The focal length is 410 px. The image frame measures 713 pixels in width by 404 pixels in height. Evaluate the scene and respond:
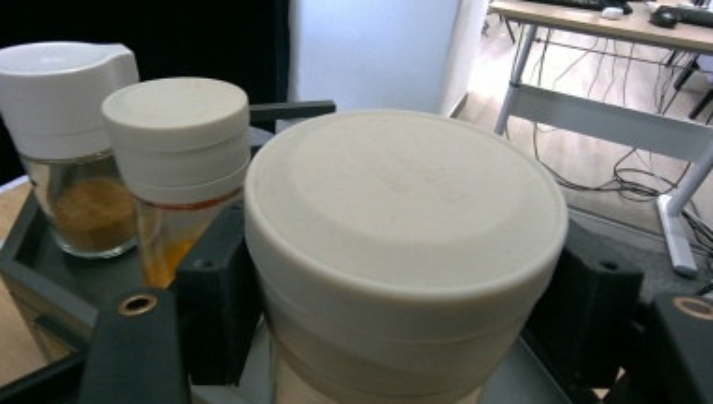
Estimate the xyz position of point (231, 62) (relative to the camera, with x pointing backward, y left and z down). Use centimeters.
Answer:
(-143.1, 44.5, -49.6)

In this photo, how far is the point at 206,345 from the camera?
2.70 inches

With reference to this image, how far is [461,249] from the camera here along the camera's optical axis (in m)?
0.05

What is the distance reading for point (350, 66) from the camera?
1.76 m

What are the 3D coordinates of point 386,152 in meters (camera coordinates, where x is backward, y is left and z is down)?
(-0.070, -0.005, -0.008)

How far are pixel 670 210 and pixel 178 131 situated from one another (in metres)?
2.01

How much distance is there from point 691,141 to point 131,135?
191.3 centimetres

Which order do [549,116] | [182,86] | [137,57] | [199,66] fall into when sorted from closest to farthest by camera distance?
[182,86], [137,57], [199,66], [549,116]

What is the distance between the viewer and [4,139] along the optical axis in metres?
1.13

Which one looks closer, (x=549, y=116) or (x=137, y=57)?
(x=137, y=57)

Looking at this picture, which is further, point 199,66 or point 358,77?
point 358,77

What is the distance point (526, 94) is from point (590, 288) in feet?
5.85

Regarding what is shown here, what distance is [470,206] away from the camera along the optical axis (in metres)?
0.06

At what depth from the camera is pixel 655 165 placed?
202.5 centimetres

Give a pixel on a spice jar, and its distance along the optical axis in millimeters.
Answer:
[403, 257], 52 millimeters

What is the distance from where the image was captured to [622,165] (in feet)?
6.53

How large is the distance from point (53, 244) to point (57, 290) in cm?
7.2

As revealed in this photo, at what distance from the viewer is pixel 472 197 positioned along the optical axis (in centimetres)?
6.2
